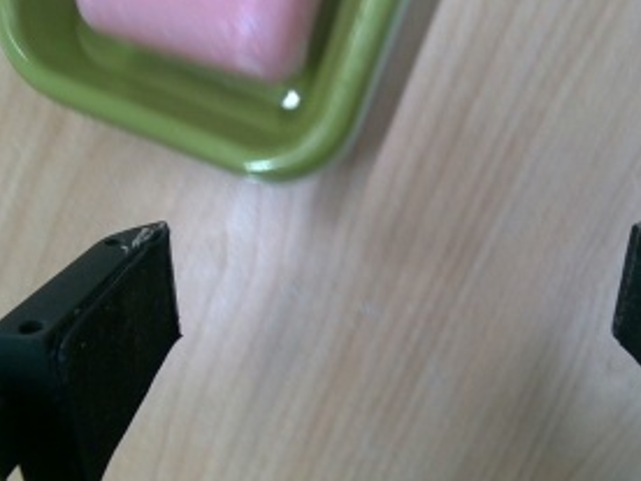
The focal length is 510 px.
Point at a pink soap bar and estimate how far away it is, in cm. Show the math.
Pixel: (221, 12)
Endpoints: (87, 20), (312, 20)
Apparent size = 312 - 87 = 225 px
True size ≈ 5.2 cm
Depth = focal length · true size / apparent size = 510 · 5.2 / 225 = 11.8 cm
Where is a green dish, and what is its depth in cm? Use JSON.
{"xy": [265, 128], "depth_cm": 12.8}
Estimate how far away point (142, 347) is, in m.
0.083
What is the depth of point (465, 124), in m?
0.147
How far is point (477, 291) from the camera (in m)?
0.157
